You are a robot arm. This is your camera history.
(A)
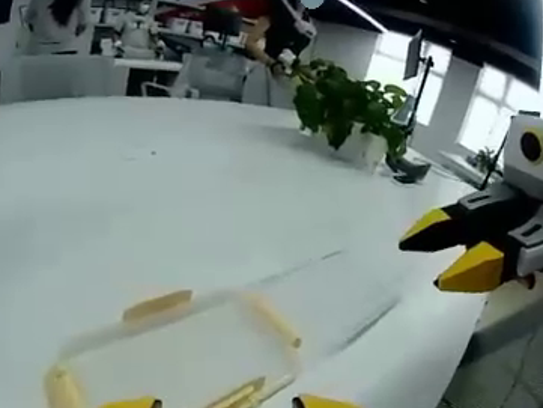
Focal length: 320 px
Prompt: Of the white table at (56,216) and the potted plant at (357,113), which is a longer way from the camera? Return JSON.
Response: {"value": "potted plant"}

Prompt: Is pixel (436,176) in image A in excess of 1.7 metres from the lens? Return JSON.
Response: {"value": false}

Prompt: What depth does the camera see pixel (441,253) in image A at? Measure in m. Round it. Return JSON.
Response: {"value_m": 0.55}

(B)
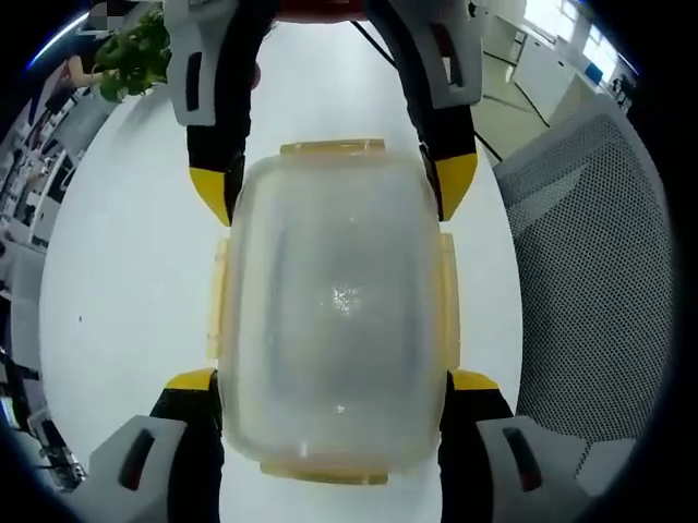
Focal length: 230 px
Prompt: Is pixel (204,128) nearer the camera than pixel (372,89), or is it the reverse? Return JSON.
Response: {"value": "pixel (204,128)"}

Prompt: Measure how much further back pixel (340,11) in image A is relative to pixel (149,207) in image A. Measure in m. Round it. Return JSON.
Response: {"value_m": 5.00}

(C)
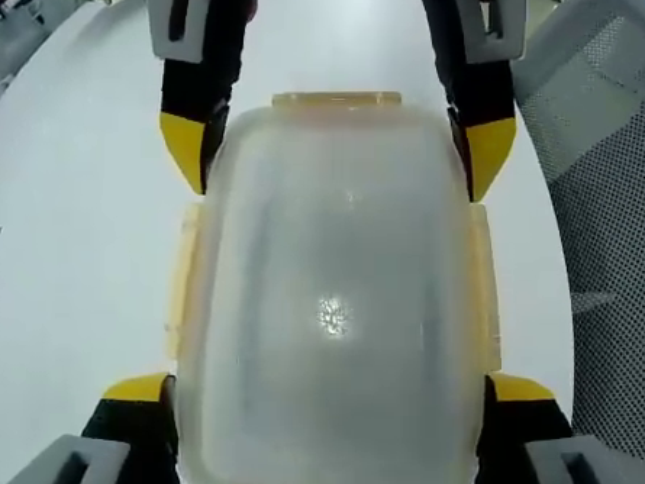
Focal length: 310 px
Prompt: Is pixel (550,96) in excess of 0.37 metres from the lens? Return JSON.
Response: {"value": false}

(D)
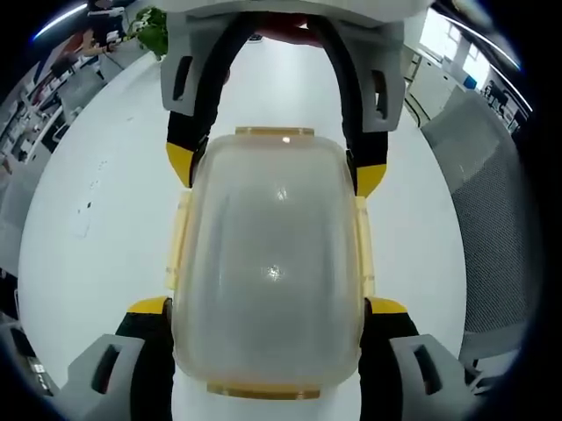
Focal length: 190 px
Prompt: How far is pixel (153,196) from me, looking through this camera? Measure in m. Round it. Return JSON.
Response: {"value_m": 0.20}

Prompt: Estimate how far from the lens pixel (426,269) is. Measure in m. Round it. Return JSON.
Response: {"value_m": 0.16}

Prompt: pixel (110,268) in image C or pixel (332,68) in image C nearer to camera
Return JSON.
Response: {"value": "pixel (110,268) in image C"}

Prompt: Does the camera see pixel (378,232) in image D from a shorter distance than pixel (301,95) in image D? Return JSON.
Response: {"value": true}

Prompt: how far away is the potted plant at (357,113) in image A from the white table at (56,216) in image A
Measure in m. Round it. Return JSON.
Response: {"value_m": 0.76}

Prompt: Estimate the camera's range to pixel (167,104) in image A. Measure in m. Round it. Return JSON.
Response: {"value_m": 1.03}

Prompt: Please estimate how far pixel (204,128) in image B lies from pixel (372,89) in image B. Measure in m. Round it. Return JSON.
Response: {"value_m": 0.26}

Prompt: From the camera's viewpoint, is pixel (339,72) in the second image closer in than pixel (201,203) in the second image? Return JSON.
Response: {"value": false}

